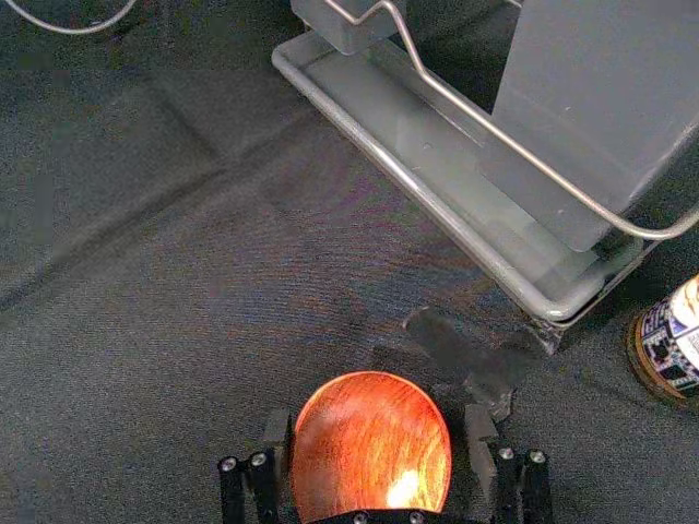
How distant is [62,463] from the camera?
18.7cm

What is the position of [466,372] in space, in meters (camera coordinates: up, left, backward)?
(-0.050, -0.054, -0.194)

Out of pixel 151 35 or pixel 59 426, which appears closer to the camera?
pixel 59 426

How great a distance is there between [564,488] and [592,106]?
146 mm

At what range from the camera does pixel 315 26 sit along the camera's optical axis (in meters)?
0.234

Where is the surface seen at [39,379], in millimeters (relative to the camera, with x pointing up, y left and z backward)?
(-56, 148, -204)

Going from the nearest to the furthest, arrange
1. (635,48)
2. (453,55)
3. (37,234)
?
(635,48) → (37,234) → (453,55)

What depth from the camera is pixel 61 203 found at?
0.252 metres

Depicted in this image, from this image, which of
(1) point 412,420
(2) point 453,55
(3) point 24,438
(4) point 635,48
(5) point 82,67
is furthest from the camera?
(5) point 82,67

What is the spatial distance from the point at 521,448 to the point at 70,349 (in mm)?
214

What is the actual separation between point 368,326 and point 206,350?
79 mm

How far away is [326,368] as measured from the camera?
200 millimetres

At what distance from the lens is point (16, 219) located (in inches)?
9.75

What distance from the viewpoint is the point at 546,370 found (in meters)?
0.191

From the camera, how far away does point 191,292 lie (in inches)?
8.75

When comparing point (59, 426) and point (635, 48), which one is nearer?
point (635, 48)

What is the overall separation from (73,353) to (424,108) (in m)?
0.229

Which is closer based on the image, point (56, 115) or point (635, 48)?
point (635, 48)

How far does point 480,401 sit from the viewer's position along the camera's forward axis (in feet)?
0.615

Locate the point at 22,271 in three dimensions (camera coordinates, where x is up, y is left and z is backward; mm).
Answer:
(-4, 178, -232)

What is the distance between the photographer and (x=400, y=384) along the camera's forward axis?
0.550ft

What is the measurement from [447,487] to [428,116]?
193 millimetres

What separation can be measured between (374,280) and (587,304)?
9.9 cm
